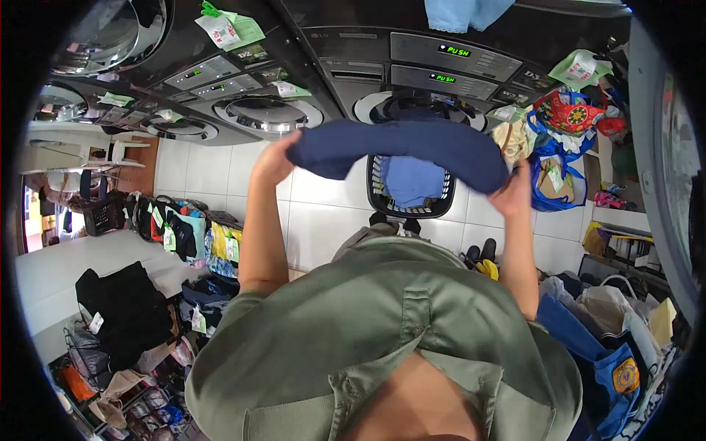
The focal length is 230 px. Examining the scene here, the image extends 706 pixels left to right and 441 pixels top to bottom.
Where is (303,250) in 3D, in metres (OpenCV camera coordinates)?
(-0.394, 0.152, 1.502)

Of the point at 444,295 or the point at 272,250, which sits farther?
the point at 272,250

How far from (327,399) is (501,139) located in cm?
115.1

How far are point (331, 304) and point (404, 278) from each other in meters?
0.085

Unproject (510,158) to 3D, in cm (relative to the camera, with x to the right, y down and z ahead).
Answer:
(74.0, -34.3, 91.3)

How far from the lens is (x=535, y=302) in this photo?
0.294m

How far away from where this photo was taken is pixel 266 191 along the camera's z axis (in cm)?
36.1

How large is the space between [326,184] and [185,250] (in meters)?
1.029

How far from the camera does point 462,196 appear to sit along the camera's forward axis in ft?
4.411

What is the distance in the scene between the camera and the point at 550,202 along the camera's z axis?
0.967m

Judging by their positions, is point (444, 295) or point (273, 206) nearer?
point (444, 295)

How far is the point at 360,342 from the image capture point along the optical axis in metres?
0.184

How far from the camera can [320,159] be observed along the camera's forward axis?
0.378 meters

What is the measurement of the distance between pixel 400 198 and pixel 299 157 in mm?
798

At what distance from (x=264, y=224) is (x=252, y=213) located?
2.9 cm

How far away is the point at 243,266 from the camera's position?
343 millimetres

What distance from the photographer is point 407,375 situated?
0.160 metres

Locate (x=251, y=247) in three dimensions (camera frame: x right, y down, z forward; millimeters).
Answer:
(-185, 34, 346)

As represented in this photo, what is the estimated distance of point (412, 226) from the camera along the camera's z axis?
123.9 cm

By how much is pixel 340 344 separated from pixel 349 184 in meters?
1.420
